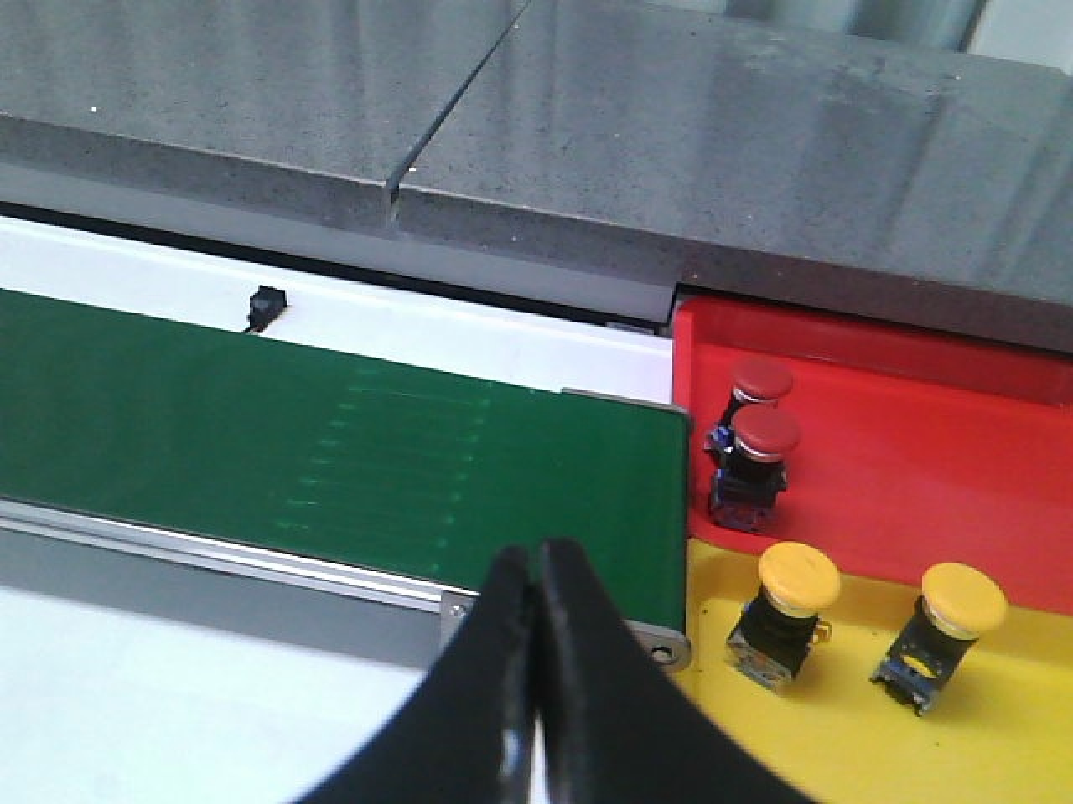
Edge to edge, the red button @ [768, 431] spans 3.5 centimeters.
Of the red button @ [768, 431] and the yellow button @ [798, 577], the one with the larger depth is the red button.
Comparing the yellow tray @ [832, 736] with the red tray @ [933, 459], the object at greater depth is the red tray.
